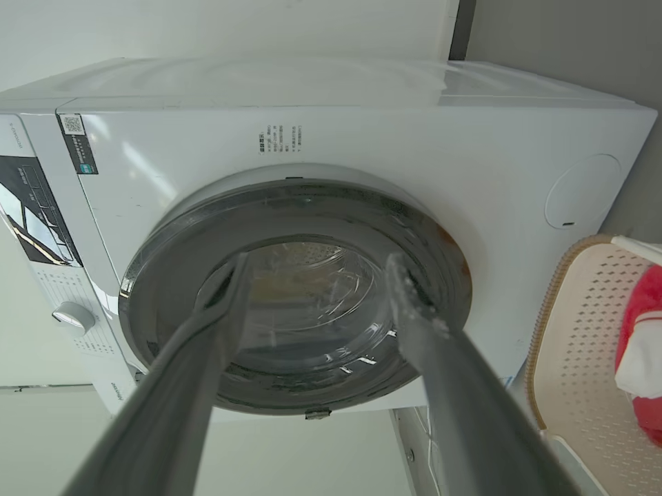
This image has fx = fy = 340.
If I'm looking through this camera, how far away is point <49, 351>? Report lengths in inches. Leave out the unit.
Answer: 52.0
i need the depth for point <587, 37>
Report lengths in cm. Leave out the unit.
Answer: 56.6
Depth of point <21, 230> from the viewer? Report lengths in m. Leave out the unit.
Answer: 0.425
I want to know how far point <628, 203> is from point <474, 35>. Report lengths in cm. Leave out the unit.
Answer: 64.2
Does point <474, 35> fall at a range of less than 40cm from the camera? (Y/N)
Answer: N
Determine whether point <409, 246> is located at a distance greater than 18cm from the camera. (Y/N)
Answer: Y
